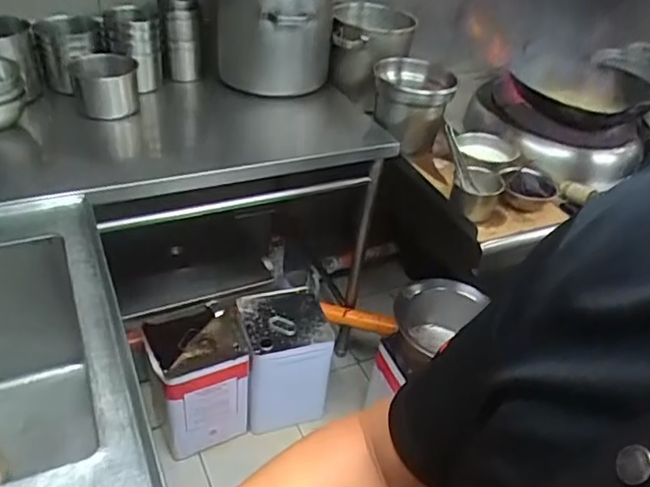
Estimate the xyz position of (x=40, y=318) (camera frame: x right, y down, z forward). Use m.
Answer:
(-0.603, 0.160, 1.213)

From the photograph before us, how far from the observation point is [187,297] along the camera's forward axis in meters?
1.667

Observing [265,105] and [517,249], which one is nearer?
[517,249]

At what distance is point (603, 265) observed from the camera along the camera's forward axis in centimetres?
26.5

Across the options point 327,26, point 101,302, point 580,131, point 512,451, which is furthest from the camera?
point 580,131

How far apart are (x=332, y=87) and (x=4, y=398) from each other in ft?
3.887

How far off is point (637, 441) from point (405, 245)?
1.567m

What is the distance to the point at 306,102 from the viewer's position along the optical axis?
175.4 centimetres

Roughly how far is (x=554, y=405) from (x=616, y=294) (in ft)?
0.185

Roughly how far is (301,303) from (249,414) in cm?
35.3

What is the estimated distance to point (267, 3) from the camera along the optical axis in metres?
1.317

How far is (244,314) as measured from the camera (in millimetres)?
1615

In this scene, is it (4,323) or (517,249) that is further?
(517,249)

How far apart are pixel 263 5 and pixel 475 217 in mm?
675

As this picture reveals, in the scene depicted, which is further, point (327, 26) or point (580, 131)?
point (580, 131)

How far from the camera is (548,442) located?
0.250m

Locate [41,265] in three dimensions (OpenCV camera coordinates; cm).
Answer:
(-56.1, 4.3, 113.2)

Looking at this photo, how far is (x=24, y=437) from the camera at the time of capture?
1.179 m

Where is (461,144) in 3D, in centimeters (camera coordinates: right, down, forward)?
(37.0, -26.9, 155.4)

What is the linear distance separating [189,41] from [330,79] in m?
0.423

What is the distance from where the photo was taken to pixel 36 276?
114.7cm

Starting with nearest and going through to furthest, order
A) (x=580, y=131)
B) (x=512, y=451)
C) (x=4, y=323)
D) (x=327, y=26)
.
(x=512, y=451) < (x=4, y=323) < (x=327, y=26) < (x=580, y=131)

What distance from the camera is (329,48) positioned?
1612 millimetres
